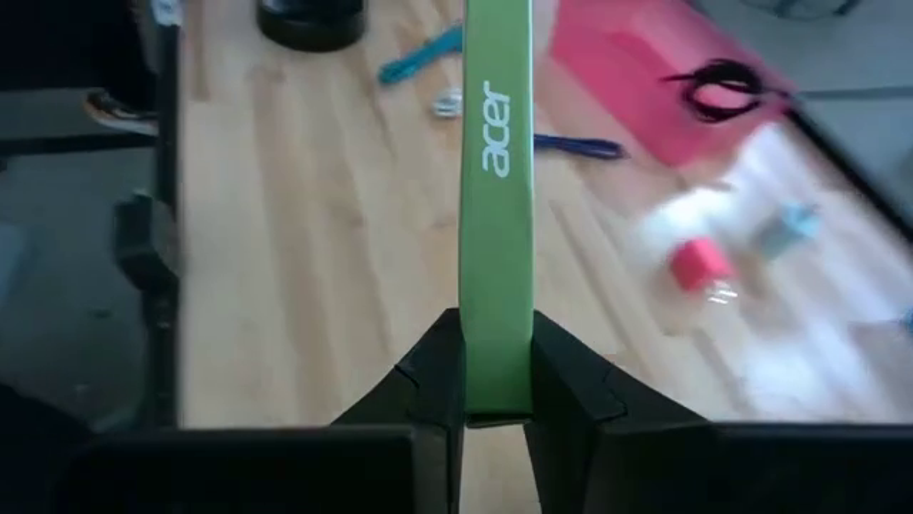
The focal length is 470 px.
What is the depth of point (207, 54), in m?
0.48
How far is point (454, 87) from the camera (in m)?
0.53
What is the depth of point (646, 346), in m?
0.39
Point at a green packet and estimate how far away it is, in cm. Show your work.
Pixel: (495, 183)
Edges: (461, 207), (532, 207)
Size in the image = 532 - 461 = 71 px
Real size ≈ 1.5 cm
Depth = focal length × real size / size in the image = 470 × 1.5 / 71 = 9.9 cm
